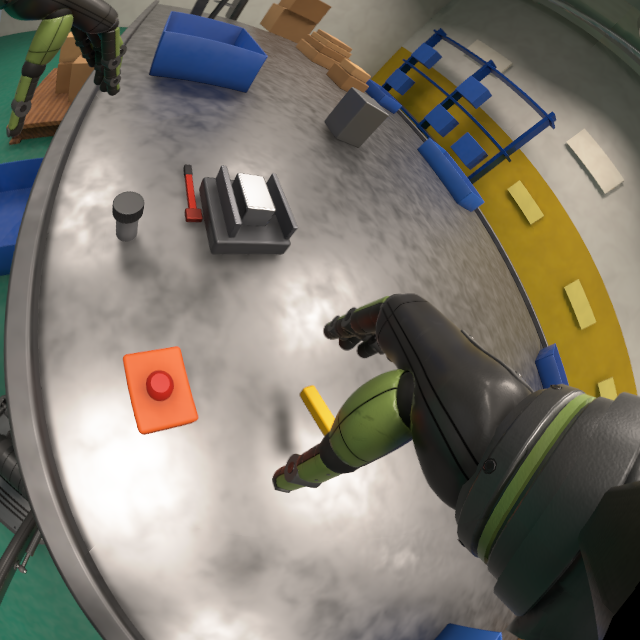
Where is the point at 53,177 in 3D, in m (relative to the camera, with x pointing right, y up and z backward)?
(-0.470, 0.251, -0.288)

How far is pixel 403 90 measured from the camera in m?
3.921

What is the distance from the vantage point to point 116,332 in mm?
327

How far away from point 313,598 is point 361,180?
118.4cm

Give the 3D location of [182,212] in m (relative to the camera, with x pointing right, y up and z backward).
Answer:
(-0.264, 0.207, -0.469)

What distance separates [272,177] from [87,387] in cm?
51.7

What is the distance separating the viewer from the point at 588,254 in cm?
271.0

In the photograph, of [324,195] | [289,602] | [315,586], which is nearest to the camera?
[289,602]

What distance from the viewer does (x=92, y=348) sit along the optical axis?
29.7 cm

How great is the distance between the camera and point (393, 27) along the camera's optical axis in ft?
11.862

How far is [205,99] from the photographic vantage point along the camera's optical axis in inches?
26.35

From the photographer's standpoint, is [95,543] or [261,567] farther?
[261,567]

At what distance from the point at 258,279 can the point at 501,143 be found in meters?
5.200

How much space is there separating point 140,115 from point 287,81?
3.357 feet

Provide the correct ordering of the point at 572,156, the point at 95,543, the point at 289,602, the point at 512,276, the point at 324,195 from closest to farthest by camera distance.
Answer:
the point at 95,543 < the point at 289,602 < the point at 324,195 < the point at 512,276 < the point at 572,156

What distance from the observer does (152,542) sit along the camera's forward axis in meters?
0.235

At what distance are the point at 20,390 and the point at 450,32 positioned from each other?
7539mm

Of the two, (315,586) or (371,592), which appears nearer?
(315,586)

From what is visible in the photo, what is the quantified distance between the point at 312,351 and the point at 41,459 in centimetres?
46.2

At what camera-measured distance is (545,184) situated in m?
3.022

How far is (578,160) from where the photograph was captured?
2463 millimetres

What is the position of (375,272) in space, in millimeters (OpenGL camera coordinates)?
(148, 126, -730)
